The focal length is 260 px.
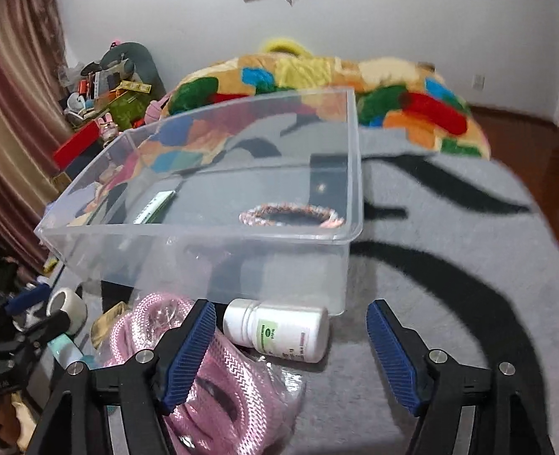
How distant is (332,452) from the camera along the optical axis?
84 mm

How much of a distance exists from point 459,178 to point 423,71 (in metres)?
0.641

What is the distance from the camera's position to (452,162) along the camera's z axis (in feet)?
0.674

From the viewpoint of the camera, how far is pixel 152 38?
1.270m

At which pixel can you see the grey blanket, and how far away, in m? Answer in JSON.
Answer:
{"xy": [462, 297], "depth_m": 0.118}

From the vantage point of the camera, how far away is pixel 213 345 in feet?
0.368

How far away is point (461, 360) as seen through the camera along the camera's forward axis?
95 mm

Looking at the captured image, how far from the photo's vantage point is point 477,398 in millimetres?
48

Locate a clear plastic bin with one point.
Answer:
[211, 255]

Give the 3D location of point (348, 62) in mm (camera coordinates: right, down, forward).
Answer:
(206, -515, 665)

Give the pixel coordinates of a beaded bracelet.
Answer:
[292, 215]

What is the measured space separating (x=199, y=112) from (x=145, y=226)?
0.511 feet

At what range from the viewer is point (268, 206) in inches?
8.19

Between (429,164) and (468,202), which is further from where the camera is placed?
(429,164)

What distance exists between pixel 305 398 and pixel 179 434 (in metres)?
0.065

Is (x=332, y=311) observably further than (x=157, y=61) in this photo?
No

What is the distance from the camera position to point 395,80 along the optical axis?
0.564 meters

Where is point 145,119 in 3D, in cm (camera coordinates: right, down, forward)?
(-54.1, -44.1, 88.2)

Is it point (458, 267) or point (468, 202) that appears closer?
point (458, 267)

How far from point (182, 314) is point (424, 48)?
1.806 m
